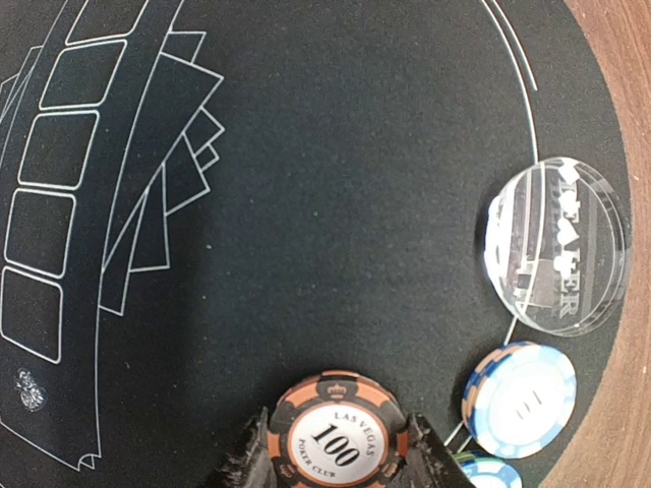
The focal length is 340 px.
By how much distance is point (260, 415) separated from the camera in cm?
8.5

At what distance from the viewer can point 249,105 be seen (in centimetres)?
10.7

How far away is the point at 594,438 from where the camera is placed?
0.10 metres

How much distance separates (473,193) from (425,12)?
0.07 meters

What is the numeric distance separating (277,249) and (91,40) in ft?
0.45

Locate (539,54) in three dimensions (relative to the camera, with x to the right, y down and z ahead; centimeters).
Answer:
(8.4, -8.2, 10.7)

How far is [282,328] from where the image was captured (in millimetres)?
103

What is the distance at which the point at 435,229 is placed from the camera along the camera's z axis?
0.340ft

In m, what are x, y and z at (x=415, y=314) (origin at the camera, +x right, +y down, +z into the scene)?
(0.025, 0.019, 0.102)

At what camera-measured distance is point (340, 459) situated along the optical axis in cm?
8.3

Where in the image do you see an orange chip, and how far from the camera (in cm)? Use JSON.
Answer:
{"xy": [336, 439], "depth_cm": 8.4}

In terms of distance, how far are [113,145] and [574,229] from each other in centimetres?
16.9

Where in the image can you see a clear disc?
(554,244)

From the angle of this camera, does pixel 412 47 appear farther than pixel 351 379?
Yes

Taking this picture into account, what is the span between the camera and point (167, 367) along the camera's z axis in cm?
10.2

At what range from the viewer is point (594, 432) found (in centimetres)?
10.1

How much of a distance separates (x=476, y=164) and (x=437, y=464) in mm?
90

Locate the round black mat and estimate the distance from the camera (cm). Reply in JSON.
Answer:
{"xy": [336, 203], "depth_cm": 10.4}
